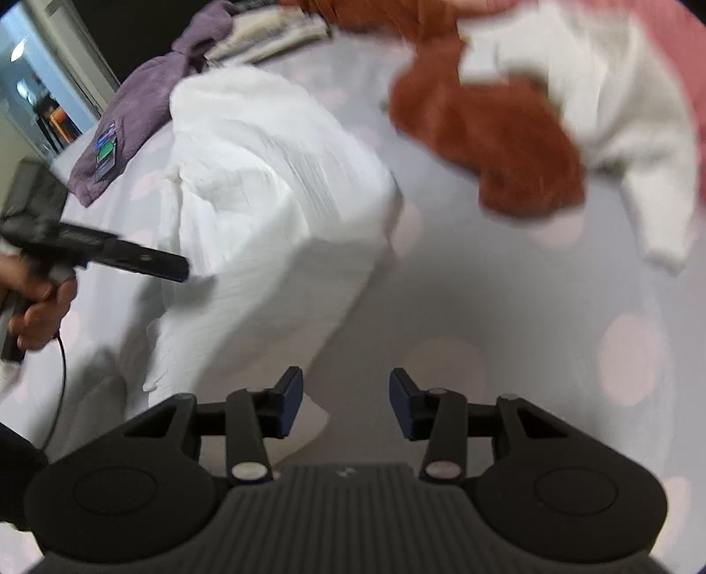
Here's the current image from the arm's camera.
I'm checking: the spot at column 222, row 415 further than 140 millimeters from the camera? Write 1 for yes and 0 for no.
0
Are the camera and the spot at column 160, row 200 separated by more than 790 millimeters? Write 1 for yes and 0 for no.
0
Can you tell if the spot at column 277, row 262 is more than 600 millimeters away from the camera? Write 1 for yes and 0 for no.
0
